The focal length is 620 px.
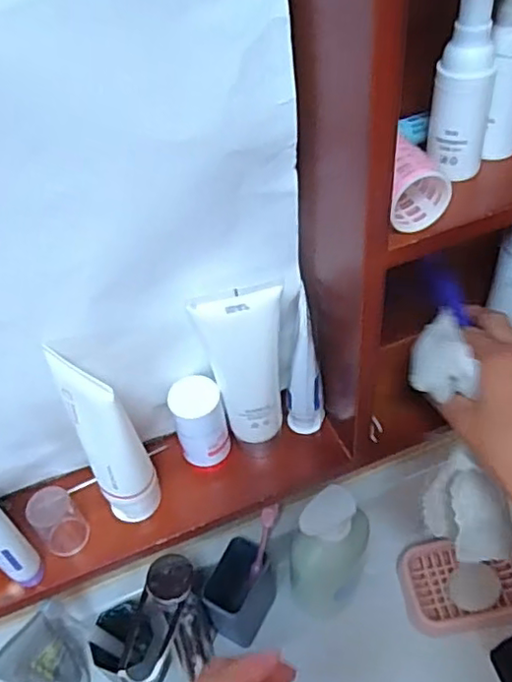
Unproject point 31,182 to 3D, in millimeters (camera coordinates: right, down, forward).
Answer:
(-107, -75, 296)

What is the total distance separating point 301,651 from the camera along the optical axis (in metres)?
0.682

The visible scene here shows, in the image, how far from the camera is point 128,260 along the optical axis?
0.348m

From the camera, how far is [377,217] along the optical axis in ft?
1.014

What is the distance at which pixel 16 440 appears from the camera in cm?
42.8

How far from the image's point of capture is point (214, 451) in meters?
0.453

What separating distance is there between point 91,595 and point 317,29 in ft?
1.815

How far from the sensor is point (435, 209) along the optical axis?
0.332 metres

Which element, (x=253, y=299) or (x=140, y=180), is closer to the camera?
(x=140, y=180)

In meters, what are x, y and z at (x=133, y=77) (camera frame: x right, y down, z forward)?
(-0.056, -0.119, 0.282)

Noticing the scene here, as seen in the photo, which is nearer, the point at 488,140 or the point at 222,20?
the point at 222,20

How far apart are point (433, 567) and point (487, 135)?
0.483 m

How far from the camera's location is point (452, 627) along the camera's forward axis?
640 millimetres

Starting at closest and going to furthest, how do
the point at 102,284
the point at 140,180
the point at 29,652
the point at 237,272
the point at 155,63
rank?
the point at 155,63 < the point at 140,180 < the point at 102,284 < the point at 237,272 < the point at 29,652

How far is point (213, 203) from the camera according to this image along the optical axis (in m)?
0.350

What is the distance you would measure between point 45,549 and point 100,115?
29.5 centimetres

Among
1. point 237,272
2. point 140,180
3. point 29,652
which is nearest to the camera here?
point 140,180

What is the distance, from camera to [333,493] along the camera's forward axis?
53.0 cm

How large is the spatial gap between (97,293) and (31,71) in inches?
5.04

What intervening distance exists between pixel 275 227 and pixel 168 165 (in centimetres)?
8.8

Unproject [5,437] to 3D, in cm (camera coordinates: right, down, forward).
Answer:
(-17.0, 6.5, 42.2)

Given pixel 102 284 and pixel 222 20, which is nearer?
pixel 222 20

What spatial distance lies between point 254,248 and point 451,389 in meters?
0.158
